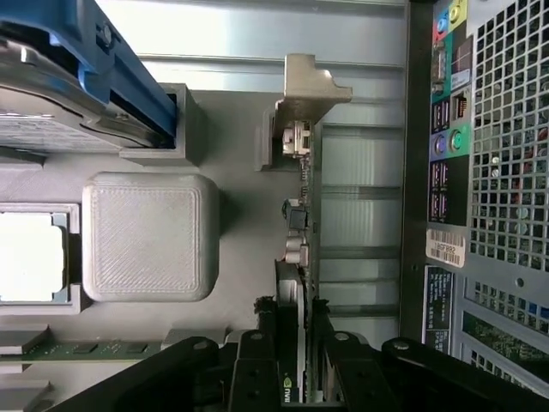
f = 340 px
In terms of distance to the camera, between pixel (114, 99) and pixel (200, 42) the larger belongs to pixel (200, 42).
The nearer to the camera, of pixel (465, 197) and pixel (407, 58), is pixel (465, 197).
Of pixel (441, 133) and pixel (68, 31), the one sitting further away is pixel (441, 133).
